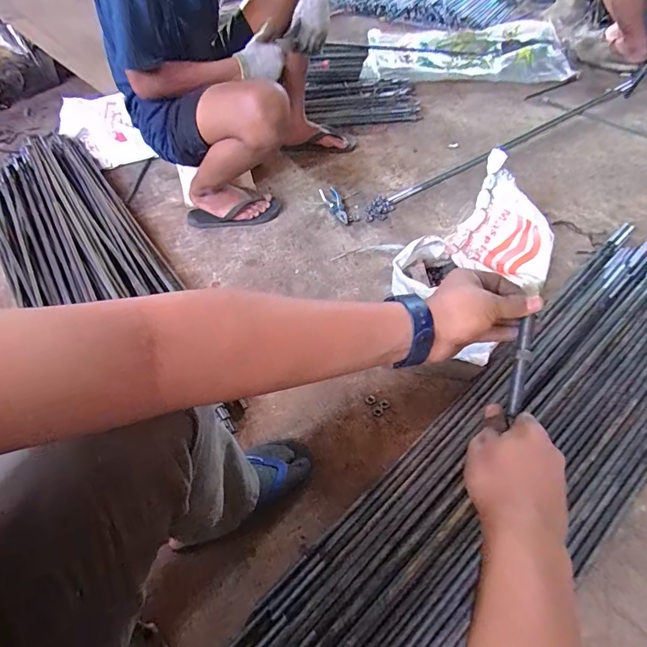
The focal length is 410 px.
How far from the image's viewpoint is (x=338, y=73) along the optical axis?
1.679 m

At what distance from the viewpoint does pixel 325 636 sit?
0.575 meters

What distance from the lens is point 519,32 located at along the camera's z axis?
182.5 centimetres

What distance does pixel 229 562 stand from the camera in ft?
2.179

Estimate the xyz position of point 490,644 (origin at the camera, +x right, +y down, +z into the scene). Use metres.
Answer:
(0.083, 0.159, 0.205)

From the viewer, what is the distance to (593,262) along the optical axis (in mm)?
1014

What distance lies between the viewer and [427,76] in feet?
5.485

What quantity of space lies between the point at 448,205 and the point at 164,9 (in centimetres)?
84.7

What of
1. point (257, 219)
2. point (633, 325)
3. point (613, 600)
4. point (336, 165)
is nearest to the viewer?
point (613, 600)

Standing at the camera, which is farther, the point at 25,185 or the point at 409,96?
the point at 409,96

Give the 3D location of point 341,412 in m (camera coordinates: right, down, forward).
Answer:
(0.037, 0.178, 0.824)

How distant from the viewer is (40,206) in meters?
1.254

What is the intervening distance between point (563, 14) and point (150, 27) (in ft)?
6.811

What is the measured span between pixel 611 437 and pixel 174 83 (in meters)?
1.203

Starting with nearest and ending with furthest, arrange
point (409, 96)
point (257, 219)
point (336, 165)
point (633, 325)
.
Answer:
point (633, 325) < point (257, 219) < point (336, 165) < point (409, 96)

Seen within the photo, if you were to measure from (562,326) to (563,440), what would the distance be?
263 mm

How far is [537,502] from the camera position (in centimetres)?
27.0

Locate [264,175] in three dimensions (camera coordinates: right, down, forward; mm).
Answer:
(-194, -489, 1361)

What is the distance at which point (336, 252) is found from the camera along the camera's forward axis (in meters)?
1.107

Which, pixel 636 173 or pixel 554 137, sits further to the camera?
pixel 554 137

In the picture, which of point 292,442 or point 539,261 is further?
point 539,261

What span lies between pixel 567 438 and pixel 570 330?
0.252 m

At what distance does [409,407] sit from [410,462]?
118 millimetres
